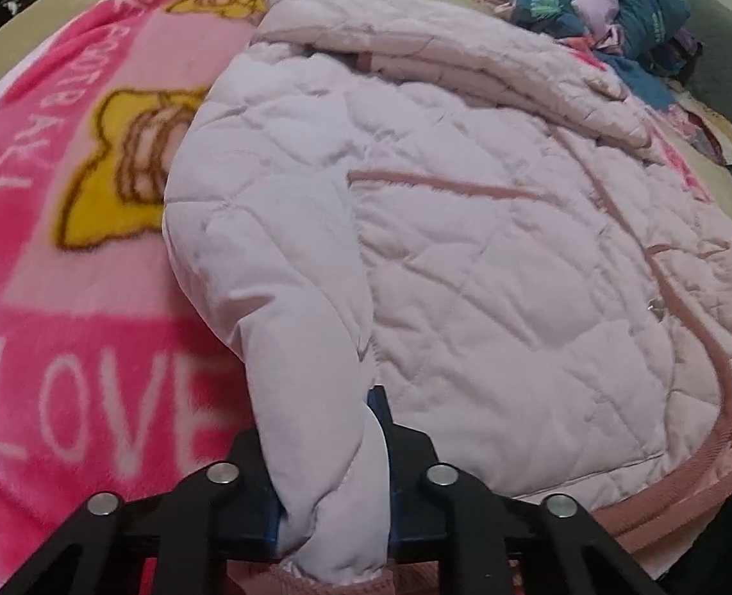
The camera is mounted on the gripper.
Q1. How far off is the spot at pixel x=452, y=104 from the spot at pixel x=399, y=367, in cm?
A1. 25.0

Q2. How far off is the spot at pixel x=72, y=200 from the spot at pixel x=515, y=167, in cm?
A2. 28.4

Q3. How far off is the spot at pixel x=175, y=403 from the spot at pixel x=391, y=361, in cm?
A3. 8.2

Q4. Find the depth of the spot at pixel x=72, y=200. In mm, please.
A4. 176

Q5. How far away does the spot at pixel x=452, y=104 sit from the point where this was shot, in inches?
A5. 11.6

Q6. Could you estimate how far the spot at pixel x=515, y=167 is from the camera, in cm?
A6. 25.3

